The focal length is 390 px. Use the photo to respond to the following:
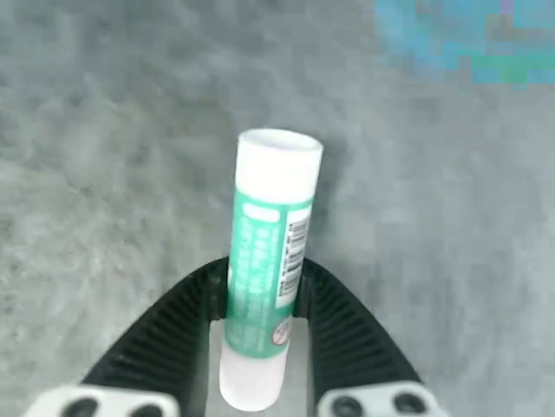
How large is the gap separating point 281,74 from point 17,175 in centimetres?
8.0

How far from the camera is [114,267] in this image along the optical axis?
12.6 cm

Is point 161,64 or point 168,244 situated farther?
point 168,244

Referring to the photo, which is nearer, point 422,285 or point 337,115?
point 337,115

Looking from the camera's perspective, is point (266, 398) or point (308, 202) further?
point (266, 398)

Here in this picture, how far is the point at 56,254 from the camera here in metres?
0.124

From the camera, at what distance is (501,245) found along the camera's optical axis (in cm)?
13.0

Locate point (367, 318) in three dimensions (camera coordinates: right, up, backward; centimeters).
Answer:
(2.1, -2.8, -9.9)

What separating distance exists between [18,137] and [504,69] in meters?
0.134

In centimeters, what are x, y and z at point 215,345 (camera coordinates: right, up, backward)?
(-2.4, -4.6, -13.3)

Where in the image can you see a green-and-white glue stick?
[273,186]

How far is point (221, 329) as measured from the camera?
0.427ft

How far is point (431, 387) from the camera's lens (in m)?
0.155

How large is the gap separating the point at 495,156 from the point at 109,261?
4.85 inches

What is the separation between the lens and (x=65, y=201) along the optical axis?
0.116 meters

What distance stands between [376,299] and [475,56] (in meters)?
0.081

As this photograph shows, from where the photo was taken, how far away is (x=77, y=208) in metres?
0.117

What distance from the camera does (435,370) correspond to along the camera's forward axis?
0.151 meters
